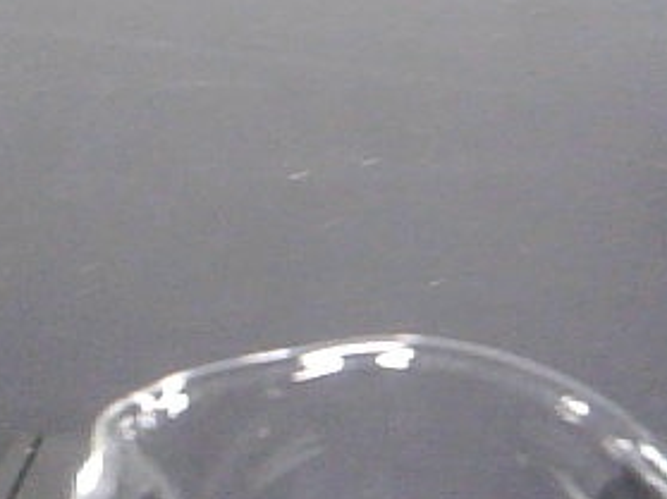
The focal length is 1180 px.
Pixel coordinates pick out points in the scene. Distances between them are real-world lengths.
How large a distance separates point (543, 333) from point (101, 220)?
0.240 ft

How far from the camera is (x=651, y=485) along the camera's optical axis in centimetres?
10.3

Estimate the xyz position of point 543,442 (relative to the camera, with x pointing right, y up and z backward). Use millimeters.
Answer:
(20, -18, -113)

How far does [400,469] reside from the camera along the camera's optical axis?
0.121m

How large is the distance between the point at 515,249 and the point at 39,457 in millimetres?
105

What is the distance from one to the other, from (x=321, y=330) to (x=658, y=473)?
0.078 metres

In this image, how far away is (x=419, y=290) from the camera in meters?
0.184

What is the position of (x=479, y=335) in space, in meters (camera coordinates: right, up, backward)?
(0.022, -0.013, -0.178)

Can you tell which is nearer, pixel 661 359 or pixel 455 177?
pixel 661 359

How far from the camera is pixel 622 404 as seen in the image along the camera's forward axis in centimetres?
17.0

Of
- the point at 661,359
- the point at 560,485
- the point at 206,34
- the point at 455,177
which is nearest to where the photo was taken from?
the point at 560,485

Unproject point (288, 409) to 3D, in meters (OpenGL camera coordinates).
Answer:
(-0.004, -0.016, -0.118)

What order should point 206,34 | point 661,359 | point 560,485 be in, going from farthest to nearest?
1. point 206,34
2. point 661,359
3. point 560,485

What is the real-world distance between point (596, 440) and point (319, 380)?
28mm

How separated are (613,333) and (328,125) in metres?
0.066

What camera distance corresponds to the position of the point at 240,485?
0.379 feet

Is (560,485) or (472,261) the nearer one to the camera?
(560,485)

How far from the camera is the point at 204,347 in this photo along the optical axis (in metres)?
0.173

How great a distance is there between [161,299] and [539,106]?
0.286ft

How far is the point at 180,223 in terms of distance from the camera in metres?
0.194

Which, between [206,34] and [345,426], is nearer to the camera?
[345,426]

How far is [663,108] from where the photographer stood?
22.9 cm

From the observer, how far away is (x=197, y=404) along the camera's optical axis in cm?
11.6
